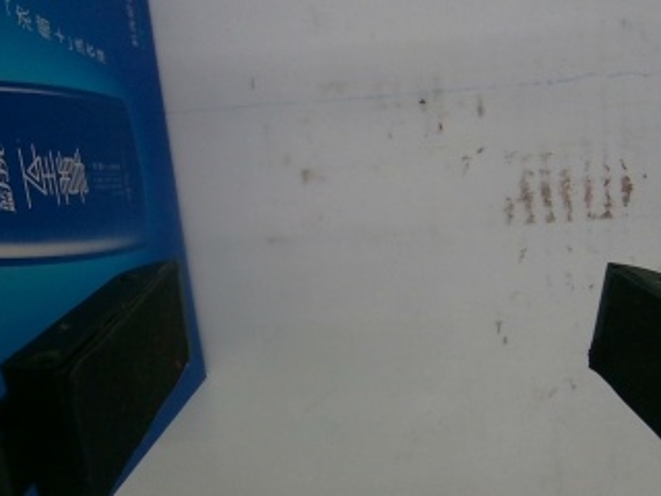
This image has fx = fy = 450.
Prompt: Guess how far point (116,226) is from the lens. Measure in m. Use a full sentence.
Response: Relative to the camera, point (116,226) sits at a depth of 0.192 metres.

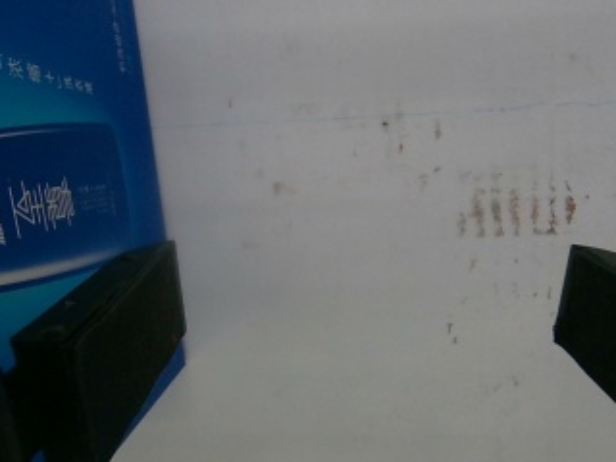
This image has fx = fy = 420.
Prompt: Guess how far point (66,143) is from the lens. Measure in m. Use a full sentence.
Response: Relative to the camera, point (66,143) sits at a depth of 0.180 metres.

